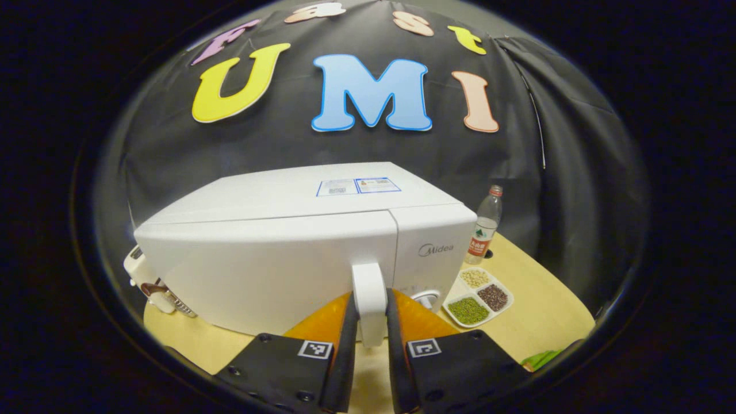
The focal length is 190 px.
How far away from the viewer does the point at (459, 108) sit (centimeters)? 49.1
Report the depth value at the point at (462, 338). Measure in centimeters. 5.8
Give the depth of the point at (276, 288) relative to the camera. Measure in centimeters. 13.2
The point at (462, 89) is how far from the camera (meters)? 0.461
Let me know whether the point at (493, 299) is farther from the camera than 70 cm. no
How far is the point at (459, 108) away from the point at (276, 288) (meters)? 0.721
